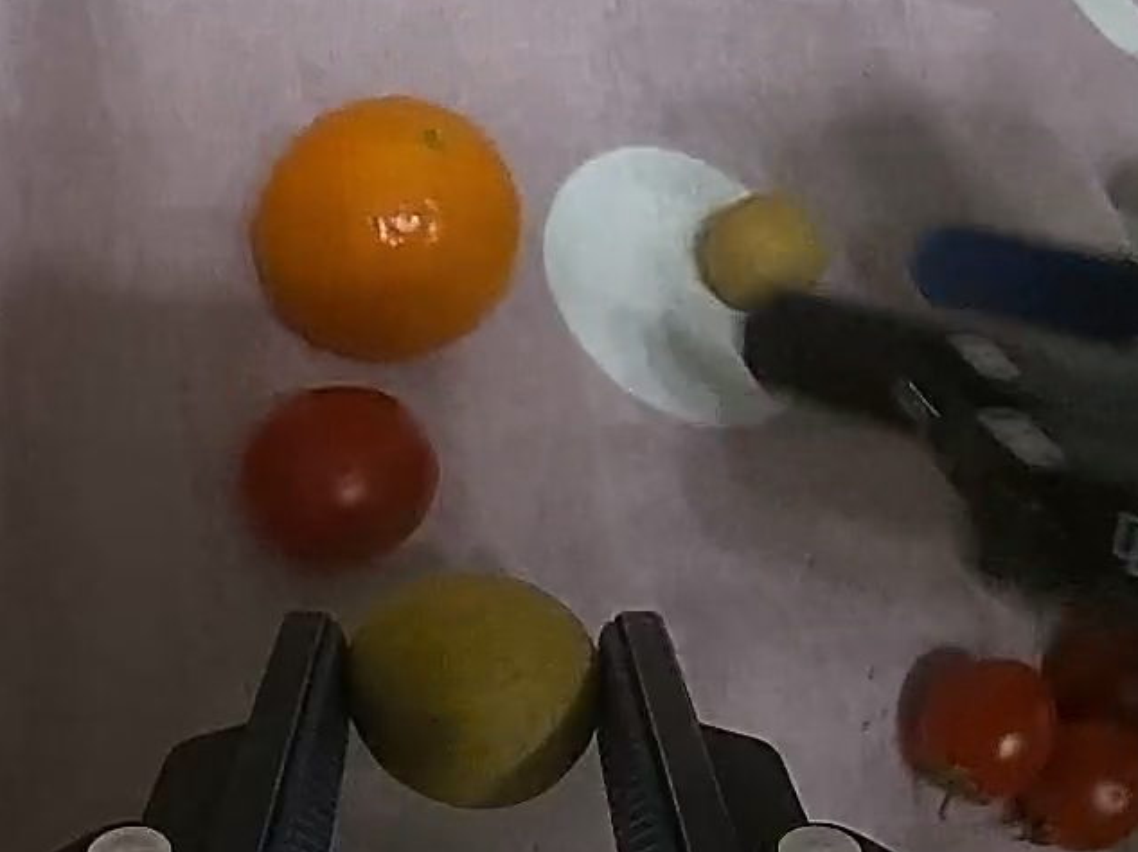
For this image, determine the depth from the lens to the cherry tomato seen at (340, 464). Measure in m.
0.168 meters
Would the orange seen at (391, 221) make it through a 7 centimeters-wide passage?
yes
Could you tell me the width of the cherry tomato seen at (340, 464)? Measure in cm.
3.1 centimeters
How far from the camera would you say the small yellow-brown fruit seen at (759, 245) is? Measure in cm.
23.2 centimeters
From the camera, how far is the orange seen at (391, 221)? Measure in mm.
179 millimeters
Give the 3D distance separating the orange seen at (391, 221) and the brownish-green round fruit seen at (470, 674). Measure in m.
0.090 meters
